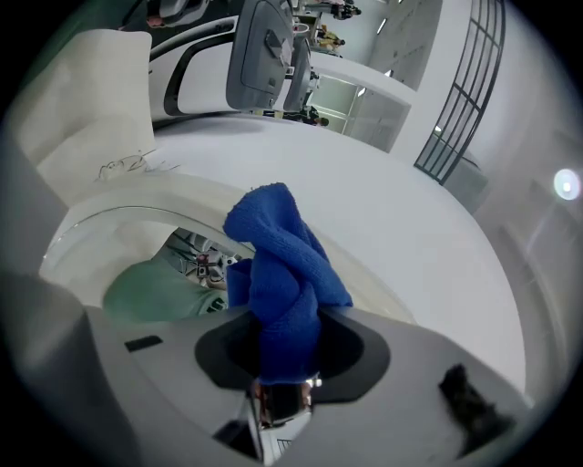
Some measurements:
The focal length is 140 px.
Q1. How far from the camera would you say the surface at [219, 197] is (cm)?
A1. 14.0

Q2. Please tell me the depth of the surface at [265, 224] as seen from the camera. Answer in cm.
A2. 9.1

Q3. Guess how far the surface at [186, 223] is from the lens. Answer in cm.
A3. 15.9

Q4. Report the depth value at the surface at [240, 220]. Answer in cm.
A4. 8.6

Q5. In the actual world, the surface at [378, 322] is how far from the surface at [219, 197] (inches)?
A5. 6.9

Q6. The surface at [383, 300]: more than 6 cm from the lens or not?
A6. yep

